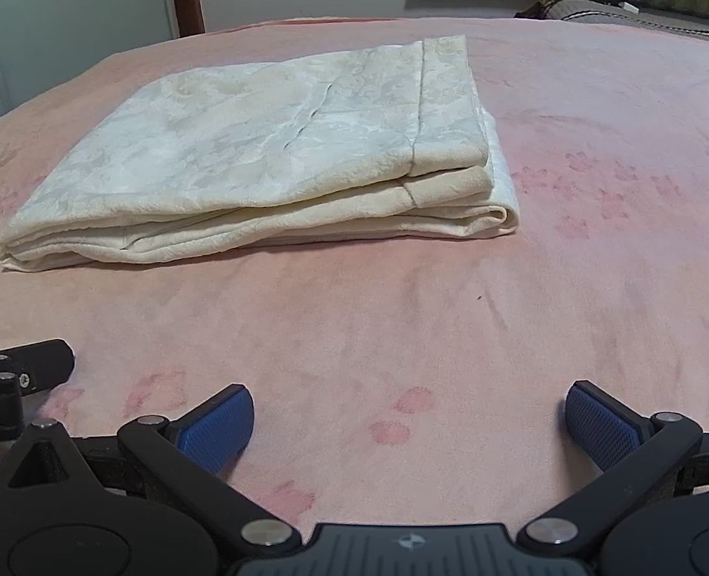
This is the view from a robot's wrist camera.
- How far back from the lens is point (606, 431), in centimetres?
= 10.2
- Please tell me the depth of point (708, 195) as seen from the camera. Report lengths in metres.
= 0.228
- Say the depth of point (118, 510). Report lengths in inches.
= 2.4
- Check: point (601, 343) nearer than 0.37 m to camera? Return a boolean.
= true
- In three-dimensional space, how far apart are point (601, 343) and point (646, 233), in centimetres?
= 8.3
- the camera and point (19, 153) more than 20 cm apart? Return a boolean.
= true
